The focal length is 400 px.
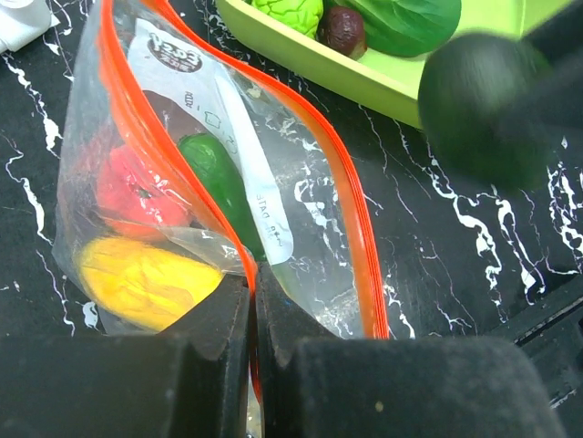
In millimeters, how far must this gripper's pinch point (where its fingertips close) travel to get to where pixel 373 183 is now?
275

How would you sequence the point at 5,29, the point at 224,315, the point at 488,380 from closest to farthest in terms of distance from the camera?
the point at 488,380
the point at 224,315
the point at 5,29

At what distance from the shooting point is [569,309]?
43.6 cm

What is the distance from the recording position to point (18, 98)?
12.78 inches

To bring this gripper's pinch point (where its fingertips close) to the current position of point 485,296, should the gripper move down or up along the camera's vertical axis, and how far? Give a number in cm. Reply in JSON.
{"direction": "down", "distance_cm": 5.9}

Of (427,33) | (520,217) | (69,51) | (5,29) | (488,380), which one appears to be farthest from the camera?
(520,217)

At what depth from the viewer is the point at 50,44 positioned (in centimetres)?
33.9

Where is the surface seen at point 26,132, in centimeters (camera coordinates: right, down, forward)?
(-23.0, -7.5, 32.2)

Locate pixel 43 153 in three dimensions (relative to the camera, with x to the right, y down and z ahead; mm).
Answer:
(-215, -57, 323)

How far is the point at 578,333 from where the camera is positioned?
434mm

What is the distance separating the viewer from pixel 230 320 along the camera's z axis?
0.288 feet

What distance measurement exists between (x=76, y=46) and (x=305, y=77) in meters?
0.216

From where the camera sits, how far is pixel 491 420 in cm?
3.1

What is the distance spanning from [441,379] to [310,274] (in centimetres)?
33.7

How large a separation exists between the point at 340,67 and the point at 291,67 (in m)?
0.063

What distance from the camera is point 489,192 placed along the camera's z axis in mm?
435

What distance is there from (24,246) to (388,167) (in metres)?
0.343

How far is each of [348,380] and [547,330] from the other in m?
0.482

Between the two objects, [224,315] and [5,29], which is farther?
[5,29]

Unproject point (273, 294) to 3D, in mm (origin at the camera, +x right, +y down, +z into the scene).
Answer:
(-5, 20, 107)

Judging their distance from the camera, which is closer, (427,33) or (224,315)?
(224,315)

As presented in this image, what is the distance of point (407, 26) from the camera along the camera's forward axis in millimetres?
398

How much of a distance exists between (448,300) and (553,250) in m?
0.141

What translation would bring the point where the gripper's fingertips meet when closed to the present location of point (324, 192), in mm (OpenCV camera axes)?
(46, -44, 236)

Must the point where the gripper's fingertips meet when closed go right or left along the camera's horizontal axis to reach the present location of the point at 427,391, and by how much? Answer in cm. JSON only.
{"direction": "right", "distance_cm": 2.6}

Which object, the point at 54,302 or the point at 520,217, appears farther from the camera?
the point at 520,217

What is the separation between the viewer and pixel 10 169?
314 mm
